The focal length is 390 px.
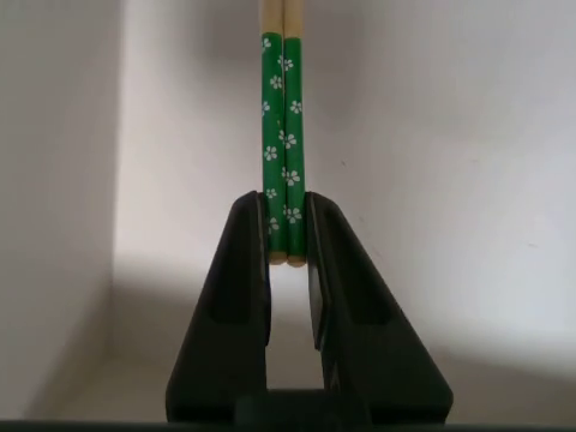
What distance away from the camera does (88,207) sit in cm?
22.3

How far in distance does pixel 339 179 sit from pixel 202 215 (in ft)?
0.301

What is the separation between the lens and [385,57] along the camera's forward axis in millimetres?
220

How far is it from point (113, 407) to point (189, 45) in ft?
0.727

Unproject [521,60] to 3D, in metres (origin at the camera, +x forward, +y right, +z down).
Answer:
(0.214, 0.121, -0.081)

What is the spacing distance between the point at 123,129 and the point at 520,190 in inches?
9.38

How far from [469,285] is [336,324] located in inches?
7.86

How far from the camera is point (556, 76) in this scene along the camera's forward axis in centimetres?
21.4

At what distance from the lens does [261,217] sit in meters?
0.120

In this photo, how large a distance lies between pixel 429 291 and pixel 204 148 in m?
0.169

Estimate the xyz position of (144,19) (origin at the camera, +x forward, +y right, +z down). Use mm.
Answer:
(218, -82, -113)

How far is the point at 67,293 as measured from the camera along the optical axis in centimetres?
21.9

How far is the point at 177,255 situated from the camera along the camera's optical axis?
0.866ft

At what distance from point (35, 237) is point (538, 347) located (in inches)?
11.78

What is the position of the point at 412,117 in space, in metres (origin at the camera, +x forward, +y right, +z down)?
(0.228, 0.070, -0.056)

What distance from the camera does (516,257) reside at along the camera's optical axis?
9.71 inches

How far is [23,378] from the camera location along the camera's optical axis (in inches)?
7.64

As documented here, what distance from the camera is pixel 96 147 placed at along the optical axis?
0.218 m
